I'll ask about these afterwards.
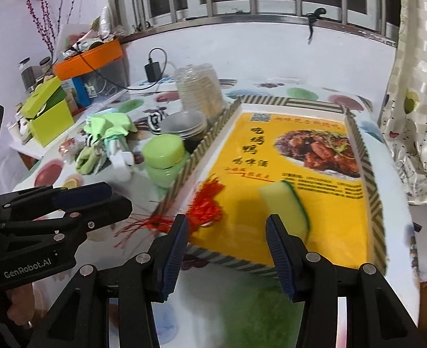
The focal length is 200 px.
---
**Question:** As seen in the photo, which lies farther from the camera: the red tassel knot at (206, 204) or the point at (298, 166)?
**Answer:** the point at (298, 166)

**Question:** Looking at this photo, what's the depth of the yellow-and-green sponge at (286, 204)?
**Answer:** 15.7 centimeters

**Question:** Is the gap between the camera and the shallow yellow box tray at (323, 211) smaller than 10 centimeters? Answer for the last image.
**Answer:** no

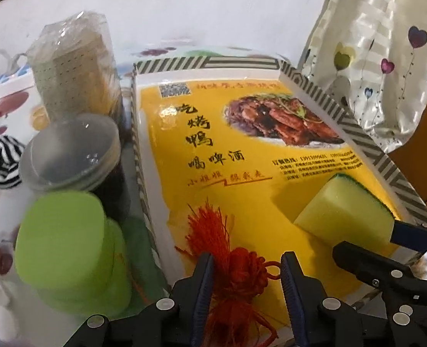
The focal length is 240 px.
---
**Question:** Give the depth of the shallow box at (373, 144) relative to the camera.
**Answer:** 20.4 centimeters

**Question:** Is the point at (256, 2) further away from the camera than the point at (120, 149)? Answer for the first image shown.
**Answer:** yes

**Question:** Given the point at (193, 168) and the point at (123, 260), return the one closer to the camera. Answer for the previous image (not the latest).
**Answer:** the point at (123, 260)

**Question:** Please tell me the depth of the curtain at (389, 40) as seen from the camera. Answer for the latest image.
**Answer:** 45.3 centimeters

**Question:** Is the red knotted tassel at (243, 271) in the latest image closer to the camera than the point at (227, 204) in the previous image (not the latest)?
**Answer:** yes

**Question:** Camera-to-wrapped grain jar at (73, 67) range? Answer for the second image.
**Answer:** 12.6 centimeters

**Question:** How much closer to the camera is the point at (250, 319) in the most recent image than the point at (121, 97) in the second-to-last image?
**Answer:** 51.6 centimeters

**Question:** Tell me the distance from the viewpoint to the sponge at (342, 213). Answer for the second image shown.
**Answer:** 12.8 centimeters

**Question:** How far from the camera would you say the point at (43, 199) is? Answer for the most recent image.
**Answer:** 9.2 centimeters

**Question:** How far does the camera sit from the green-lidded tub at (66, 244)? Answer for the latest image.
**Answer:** 8.1 centimeters

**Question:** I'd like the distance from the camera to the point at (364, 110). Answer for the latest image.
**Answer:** 57.8 centimeters

